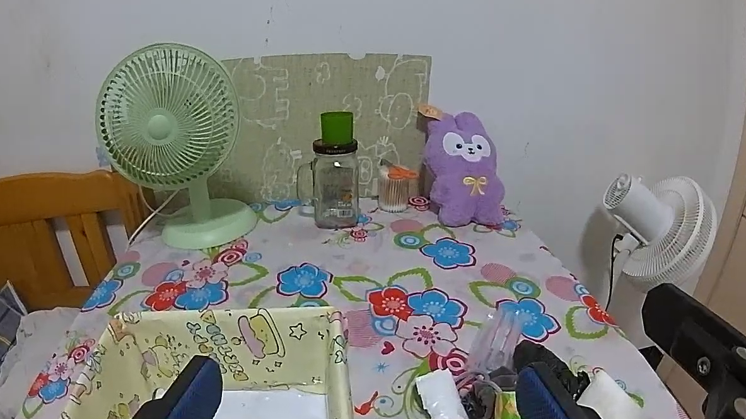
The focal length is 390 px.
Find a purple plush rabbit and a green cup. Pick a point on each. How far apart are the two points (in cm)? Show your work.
Purple plush rabbit: pixel (467, 169), depth ≈ 64.7 cm
Green cup: pixel (337, 128), depth ≈ 58.4 cm
Difference in the image plane ≈ 22.5 cm
Depth difference = 64.7 - 58.4 = 6.3 cm
Straight-line distance = sqrt(difference in the image plane^2 + depth difference^2) = sqrt(22.5^2 + 6.3^2) = 23.4 cm
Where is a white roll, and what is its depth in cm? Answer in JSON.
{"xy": [619, 407], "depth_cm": 23.5}
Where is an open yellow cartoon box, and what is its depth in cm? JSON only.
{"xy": [231, 336], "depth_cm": 29.9}
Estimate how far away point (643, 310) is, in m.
0.105
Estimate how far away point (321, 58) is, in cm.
64.2
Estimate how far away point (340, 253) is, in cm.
57.7
